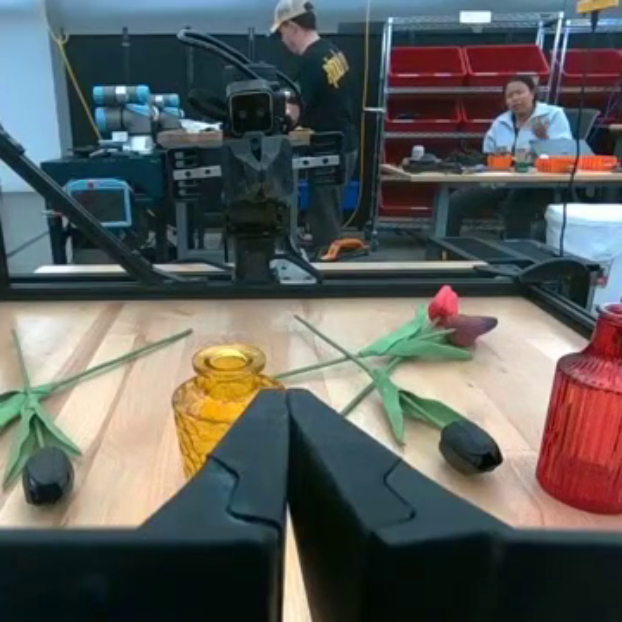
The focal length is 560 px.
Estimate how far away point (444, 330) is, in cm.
60.0
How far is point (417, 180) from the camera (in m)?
3.039
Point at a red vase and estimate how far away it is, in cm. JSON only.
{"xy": [609, 394], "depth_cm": 32.6}
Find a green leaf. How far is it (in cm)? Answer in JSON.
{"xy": [7, 412], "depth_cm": 46.0}
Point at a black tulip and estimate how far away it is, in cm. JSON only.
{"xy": [467, 448], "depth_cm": 37.5}
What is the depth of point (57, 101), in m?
4.694
